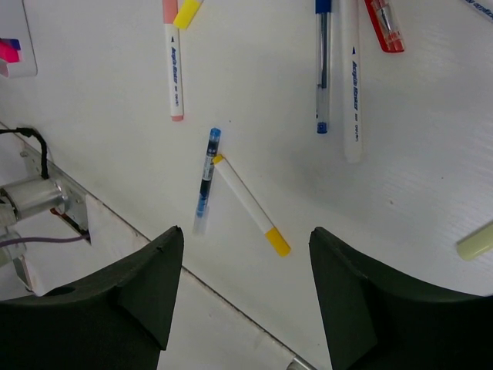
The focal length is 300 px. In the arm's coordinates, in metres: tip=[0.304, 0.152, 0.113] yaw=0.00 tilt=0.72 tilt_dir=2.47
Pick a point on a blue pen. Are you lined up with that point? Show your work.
Blue pen: pixel (214, 135)
Where the gripper would land if lowered straight down: (336, 160)
Gap right in the image ≈ -0.122 m
Gap up in the image ≈ 0.004 m
Image right, in the arm's axes = (cos(yaw), sin(yaw)) = (cos(0.00), sin(0.00)) = (1.000, 0.000)
Image up, in the arm's axes = (-sin(yaw), cos(yaw)) = (0.000, 1.000)
Move = gap right × image right + gap up × image up = -0.122 × (1.000, 0.000) + 0.004 × (0.000, 1.000) = (-0.122, 0.004) m
Target = tip + move = (0.304, 0.152) + (-0.122, 0.004) = (0.182, 0.156) m
Length of the move = √((-0.122)² + 0.004²) = 0.122 m
Lined up (within 0.02 m)? 0.122 ≥ 0.02, so no
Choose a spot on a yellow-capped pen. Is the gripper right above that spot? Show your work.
Yellow-capped pen: pixel (221, 165)
Where the gripper would land if lowered straight down: (336, 160)
Gap right in the image ≈ -0.114 m
Gap up in the image ≈ -0.025 m
Image right, in the arm's axes = (cos(yaw), sin(yaw)) = (cos(0.00), sin(0.00)) = (1.000, 0.000)
Image up, in the arm's axes = (-sin(yaw), cos(yaw)) = (0.000, 1.000)
Move = gap right × image right + gap up × image up = -0.114 × (1.000, 0.000) + (-0.025) × (0.000, 1.000) = (-0.114, -0.025) m
Target = tip + move = (0.304, 0.152) + (-0.114, -0.025) = (0.190, 0.127) m
Length of the move = √((-0.114)² + (-0.025)²) = 0.117 m
Lined up (within 0.02 m)? 0.117 ≥ 0.02, so no
